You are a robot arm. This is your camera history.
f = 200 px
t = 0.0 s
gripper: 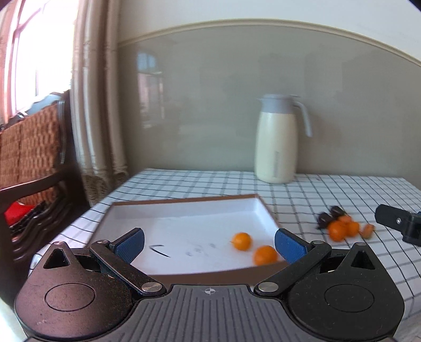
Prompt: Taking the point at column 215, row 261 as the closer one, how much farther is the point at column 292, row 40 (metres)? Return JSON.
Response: {"value_m": 0.245}

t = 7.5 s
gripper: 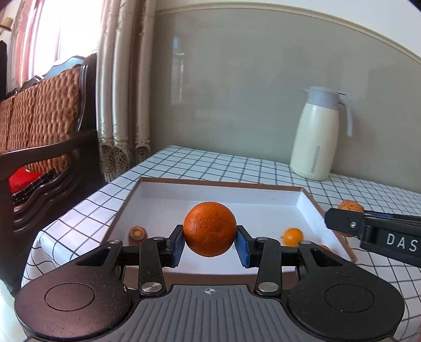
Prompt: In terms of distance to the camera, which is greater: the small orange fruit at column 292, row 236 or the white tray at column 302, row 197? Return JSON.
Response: {"value": "white tray"}

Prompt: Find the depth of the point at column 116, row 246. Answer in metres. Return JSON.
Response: {"value_m": 0.086}

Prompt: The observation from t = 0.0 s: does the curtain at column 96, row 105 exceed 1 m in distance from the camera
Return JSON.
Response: {"value": false}

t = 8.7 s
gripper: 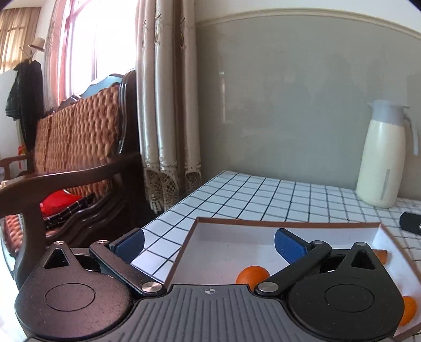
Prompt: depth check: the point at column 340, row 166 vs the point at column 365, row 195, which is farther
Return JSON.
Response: {"value": "point at column 340, row 166"}

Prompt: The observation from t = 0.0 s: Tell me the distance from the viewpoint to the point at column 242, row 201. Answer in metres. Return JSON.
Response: {"value_m": 0.429}

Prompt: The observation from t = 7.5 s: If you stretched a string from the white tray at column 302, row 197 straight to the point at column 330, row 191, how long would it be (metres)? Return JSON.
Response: {"value_m": 0.176}

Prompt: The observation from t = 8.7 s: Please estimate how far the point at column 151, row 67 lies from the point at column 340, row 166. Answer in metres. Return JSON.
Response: {"value_m": 0.653}

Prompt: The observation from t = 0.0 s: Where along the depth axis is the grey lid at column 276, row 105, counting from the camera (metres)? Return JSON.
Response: {"value_m": 0.528}

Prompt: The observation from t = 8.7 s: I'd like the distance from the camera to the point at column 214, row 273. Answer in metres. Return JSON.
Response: {"value_m": 0.241}

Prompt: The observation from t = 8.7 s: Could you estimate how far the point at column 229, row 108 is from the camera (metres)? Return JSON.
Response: {"value_m": 0.627}

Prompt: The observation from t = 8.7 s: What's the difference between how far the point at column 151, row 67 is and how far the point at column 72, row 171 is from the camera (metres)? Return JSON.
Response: {"value_m": 0.085}

